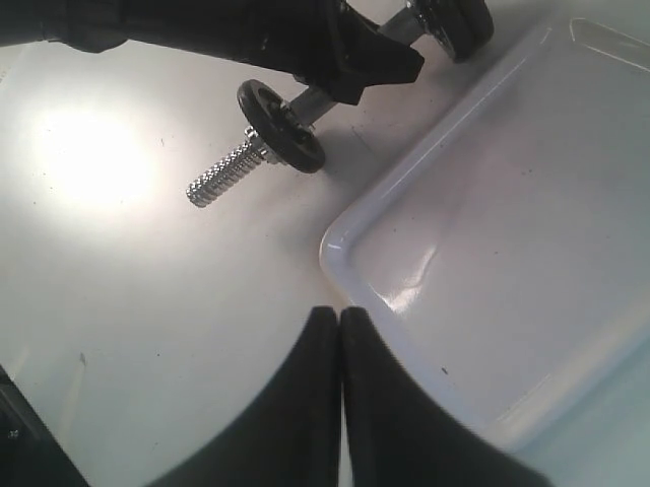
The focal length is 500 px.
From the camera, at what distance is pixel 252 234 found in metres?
0.427

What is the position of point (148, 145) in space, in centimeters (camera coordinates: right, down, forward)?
(-19.5, -8.6, 55.9)

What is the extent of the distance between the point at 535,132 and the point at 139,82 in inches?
19.02

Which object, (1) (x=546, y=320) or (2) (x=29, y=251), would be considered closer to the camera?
(1) (x=546, y=320)

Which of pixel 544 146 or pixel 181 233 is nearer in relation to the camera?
pixel 544 146

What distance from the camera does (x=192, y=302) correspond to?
1.394 ft

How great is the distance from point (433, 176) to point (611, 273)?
0.132m

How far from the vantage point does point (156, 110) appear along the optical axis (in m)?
0.584

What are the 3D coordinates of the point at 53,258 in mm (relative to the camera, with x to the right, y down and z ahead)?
(-295, 39, 551)

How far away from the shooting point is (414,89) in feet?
1.355

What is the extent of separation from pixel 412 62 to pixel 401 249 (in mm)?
127

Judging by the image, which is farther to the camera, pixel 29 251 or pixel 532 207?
pixel 29 251

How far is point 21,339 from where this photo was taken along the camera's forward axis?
1.687ft

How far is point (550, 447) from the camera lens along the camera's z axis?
0.865 ft

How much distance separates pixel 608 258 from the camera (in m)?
0.290

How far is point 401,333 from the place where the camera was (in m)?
0.327

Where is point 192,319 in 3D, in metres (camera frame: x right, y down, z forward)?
(-0.109, 0.080, 0.417)

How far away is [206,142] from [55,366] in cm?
25.6

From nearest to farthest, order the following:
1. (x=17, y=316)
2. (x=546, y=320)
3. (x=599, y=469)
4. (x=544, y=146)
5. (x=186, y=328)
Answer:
(x=599, y=469) < (x=546, y=320) < (x=544, y=146) < (x=186, y=328) < (x=17, y=316)

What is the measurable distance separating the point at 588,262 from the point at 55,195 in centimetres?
57.2

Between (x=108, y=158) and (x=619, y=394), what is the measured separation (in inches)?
21.37

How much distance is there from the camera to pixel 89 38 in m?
0.254

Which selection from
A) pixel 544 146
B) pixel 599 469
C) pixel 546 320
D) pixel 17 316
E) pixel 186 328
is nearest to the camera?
pixel 599 469
